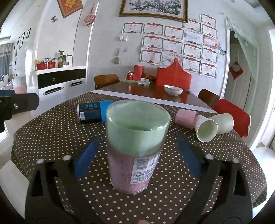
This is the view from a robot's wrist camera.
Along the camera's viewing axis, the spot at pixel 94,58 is 143.9 cm out.
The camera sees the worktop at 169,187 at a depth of 14.3 cm.
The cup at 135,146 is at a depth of 9.1 cm.
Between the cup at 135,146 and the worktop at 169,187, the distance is 13.3 cm.
